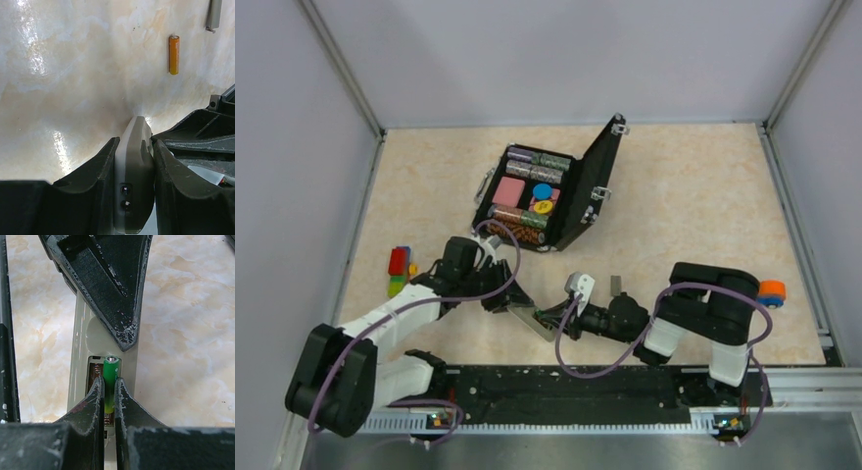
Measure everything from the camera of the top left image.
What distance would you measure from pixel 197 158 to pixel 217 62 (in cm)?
23.4

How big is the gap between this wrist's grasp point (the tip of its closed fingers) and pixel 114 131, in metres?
0.068

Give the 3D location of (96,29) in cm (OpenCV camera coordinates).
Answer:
(-1.5, -6.2, 15.0)

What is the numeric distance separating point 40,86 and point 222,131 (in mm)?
162

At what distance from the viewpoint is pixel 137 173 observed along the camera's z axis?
104mm

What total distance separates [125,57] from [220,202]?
0.530 ft

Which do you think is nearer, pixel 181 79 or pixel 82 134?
pixel 82 134

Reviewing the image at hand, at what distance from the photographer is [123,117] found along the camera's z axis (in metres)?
0.215

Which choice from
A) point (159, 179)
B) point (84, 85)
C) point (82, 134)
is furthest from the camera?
point (82, 134)

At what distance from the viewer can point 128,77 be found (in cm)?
19.5

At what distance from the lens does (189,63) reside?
0.271 meters

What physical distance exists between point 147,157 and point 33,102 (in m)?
0.081

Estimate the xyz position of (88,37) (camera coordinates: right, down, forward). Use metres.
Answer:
(-0.020, -0.055, 0.148)

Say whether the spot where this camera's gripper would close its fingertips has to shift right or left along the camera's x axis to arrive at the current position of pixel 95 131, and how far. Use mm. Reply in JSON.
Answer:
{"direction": "left", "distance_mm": 32}

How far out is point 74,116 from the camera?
169mm

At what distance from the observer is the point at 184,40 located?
23.7 centimetres

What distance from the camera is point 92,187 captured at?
67mm

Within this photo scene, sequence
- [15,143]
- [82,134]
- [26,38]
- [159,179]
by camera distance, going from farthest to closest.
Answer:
[82,134]
[15,143]
[26,38]
[159,179]

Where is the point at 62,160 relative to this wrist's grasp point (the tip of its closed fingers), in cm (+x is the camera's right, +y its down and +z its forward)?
(-5.8, 1.7, 3.2)

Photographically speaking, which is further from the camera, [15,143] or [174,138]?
[174,138]

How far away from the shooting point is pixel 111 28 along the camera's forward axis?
159 mm

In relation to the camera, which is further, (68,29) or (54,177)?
(54,177)

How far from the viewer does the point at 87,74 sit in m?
0.161

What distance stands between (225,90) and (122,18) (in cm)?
36.7

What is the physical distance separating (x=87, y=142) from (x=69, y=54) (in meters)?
0.081

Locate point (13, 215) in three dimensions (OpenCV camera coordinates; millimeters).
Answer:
(-15, 14, 32)

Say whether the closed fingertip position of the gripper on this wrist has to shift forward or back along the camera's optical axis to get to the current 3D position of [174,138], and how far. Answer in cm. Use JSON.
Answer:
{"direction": "forward", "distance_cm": 2.6}
